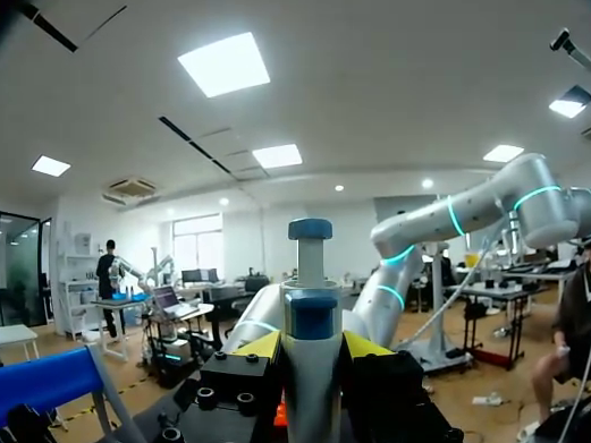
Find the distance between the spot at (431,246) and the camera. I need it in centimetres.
About 203.4 cm from the camera.
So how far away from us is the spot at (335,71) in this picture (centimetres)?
The depth is 175.1 cm.
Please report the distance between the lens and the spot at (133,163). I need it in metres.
Looks like 2.744 m.
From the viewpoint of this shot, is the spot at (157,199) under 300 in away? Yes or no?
Yes.
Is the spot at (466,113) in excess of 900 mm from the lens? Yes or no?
Yes.
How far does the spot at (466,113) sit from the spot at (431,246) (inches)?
Best guess: 66.5 in.
